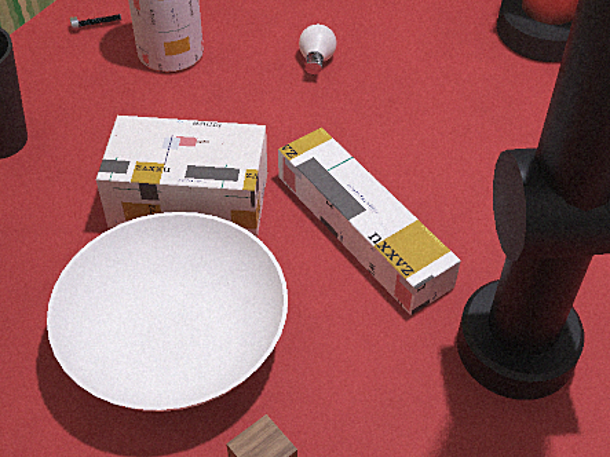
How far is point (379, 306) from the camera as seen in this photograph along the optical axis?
70.0 cm

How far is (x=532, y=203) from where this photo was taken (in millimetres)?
504

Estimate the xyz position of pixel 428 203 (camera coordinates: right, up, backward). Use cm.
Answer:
(10.9, 2.2, -77.0)

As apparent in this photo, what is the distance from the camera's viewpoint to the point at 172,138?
0.73 m

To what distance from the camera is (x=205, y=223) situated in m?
0.70

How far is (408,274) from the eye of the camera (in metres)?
0.67

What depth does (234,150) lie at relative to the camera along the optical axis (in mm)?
723

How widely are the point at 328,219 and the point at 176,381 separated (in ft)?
0.61

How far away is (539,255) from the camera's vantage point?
0.53m

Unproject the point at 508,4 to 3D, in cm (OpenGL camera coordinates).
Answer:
(21.2, 23.2, -89.7)

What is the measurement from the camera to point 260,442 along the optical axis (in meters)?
0.59

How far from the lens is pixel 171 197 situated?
2.334 feet

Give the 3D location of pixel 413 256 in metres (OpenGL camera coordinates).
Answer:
(0.085, -0.022, -0.685)
